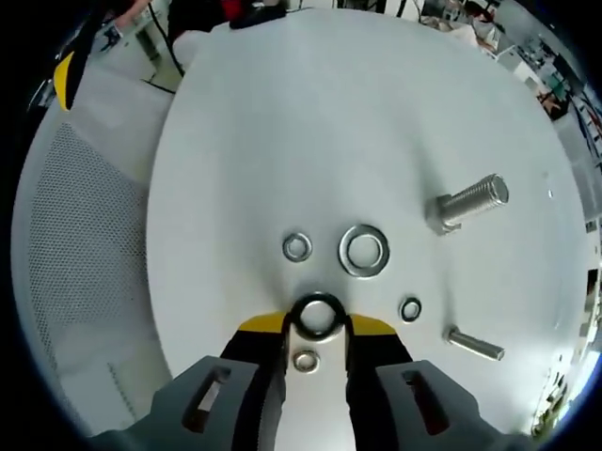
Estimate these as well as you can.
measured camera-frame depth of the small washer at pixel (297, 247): 0.127 m
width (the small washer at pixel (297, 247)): 0.018 m
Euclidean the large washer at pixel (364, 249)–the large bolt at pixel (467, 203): 0.073 m
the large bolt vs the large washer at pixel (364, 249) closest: the large bolt
